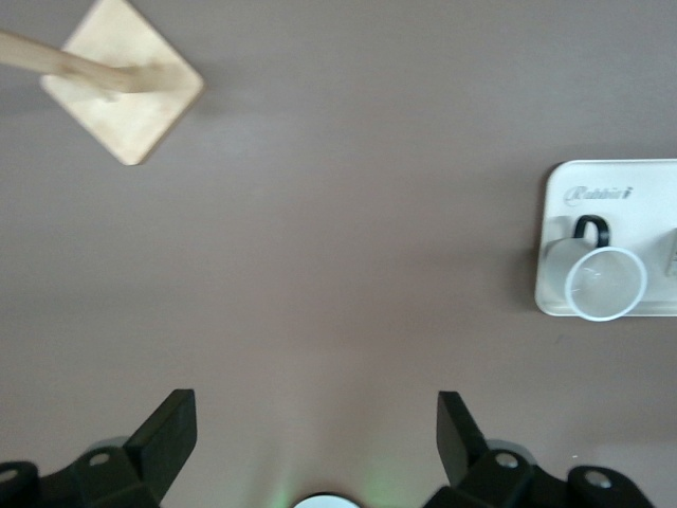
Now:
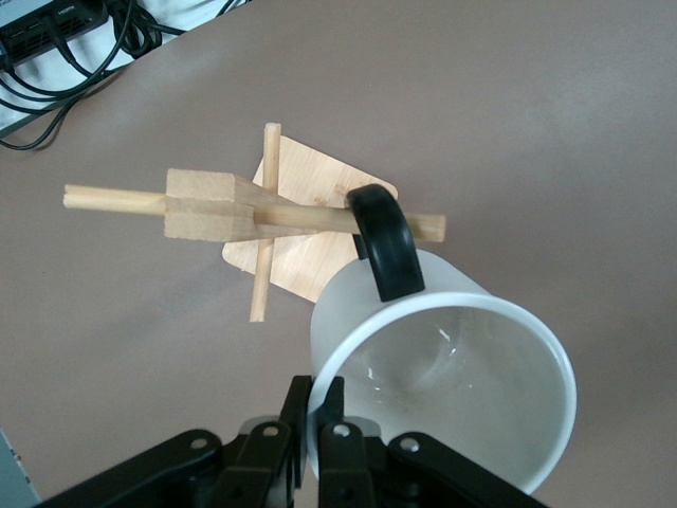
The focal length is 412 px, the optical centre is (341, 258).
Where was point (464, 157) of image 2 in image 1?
[267, 75]
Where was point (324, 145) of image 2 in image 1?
[153, 17]
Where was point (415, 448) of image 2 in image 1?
on the gripper
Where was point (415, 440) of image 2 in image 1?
on the gripper
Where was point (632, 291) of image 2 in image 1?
[361, 236]
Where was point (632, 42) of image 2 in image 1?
[438, 29]
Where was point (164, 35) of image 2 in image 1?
out of view
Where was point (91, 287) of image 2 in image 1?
out of view
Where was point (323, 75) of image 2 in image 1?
out of view
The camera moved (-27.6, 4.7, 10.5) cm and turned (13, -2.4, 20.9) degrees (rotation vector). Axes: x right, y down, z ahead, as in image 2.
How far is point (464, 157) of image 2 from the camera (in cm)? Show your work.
Same point in image 1: (267, 75)
Lens distortion: small
Without the rotation = (267, 75) rotated by (-13, 2.4, -20.9) degrees = (248, 209)
Parallax in x = 248 - 464 = -216 px
Pixels from centre = 248 - 341 = -93 px
Depth = (focal length * move right - pixels from centre * move ahead) / parallax = (412 * (-27.6) - (-93) * 10.5) / (-216) = (-11371.2 - (-976.5)) / (-216) = -10394.7 / (-216) = 48.1 cm
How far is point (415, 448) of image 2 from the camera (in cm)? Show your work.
Same point in image 1: it moves with the camera, so can't triangulate
Depth: about 10.8 cm
